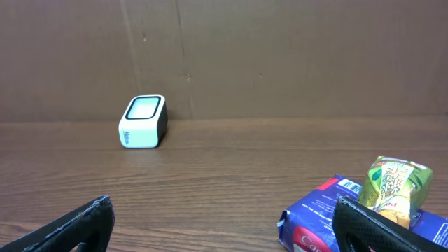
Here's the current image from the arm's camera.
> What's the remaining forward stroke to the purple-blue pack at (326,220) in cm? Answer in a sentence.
Along where the gripper points, the separation between its tips and the purple-blue pack at (326,220) is 10.1 cm.
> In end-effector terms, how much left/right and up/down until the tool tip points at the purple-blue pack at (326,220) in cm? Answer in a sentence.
The end effector points straight at the purple-blue pack at (326,220) after shifting 10.7 cm right and 11.7 cm down.
